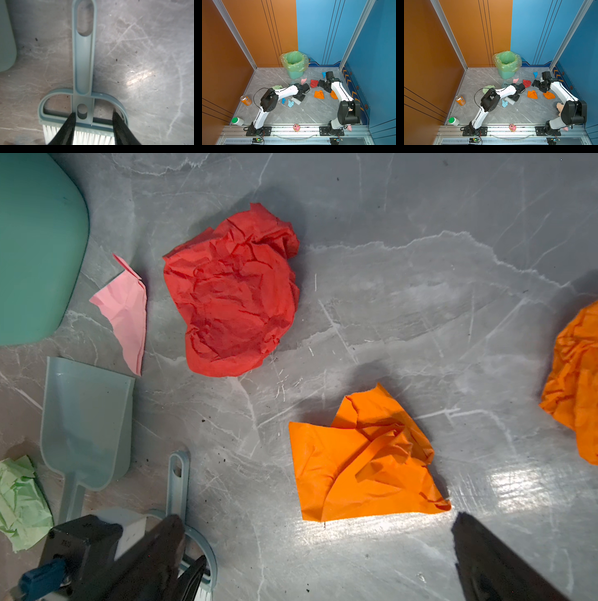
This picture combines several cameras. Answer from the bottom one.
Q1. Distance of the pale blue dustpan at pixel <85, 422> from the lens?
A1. About 13.2 inches.

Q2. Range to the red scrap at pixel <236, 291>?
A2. About 8.1 inches.

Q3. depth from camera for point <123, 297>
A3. About 10.9 inches.

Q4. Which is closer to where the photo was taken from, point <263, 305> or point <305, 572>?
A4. Point <263, 305>.

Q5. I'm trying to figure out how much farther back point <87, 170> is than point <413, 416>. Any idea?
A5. About 3.6 inches.

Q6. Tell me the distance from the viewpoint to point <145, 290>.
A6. About 10.6 inches.

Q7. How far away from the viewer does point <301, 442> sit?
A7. About 8.2 inches.

